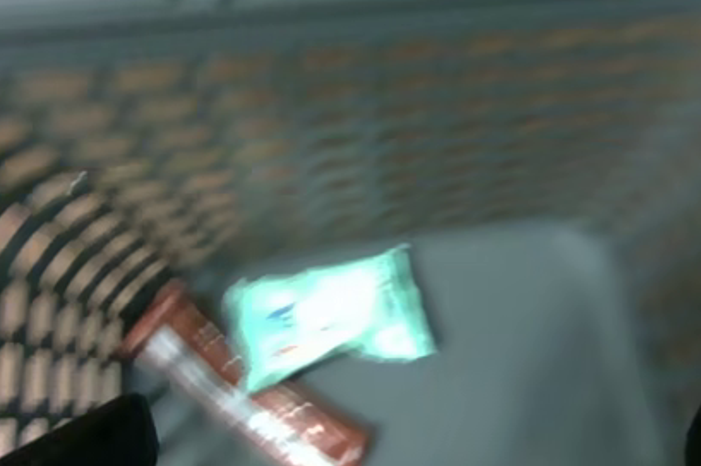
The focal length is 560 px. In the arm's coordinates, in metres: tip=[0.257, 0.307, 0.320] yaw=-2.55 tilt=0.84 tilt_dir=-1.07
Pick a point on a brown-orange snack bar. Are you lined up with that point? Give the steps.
Brown-orange snack bar: at (311, 441)
Where the gripper would land if it went straight down: (372, 444)
Error right in the picture ≈ -0.041 m
Error up in the picture ≈ 0.001 m
Picture right, in the arm's axes = (cos(yaw), sin(yaw)) = (cos(-2.55), sin(-2.55)) = (-0.830, -0.558)
Picture up, in the arm's axes = (-sin(yaw), cos(yaw)) = (0.558, -0.830)
Move = error right · picture right + error up · picture up = -0.041 · (-0.830, -0.558) + 0.001 · (0.558, -0.830) = (0.035, 0.022) m
Target = tip + move = (0.257, 0.307) + (0.035, 0.022) = (0.292, 0.329) m
Length of the move = √(0.035² + 0.022²) = 0.041 m
Lined up (within 0.02 m)? 0.041 ≥ 0.02, so no
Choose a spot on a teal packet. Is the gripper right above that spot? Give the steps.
Teal packet: at (323, 312)
Where the gripper would land if it went straight down: (372, 444)
Error right in the picture ≈ -0.038 m
Error up in the picture ≈ 0.086 m
Picture right, in the arm's axes = (cos(yaw), sin(yaw)) = (cos(-2.55), sin(-2.55)) = (-0.830, -0.558)
Picture up, in the arm's axes = (-sin(yaw), cos(yaw)) = (0.558, -0.830)
Move = error right · picture right + error up · picture up = -0.038 · (-0.830, -0.558) + 0.086 · (0.558, -0.830) = (0.080, -0.050) m
Target = tip + move = (0.257, 0.307) + (0.080, -0.050) = (0.337, 0.257) m
Length of the move = √(0.080² + (-0.050)²) = 0.094 m
Lined up (within 0.02 m)? 0.094 ≥ 0.02, so no
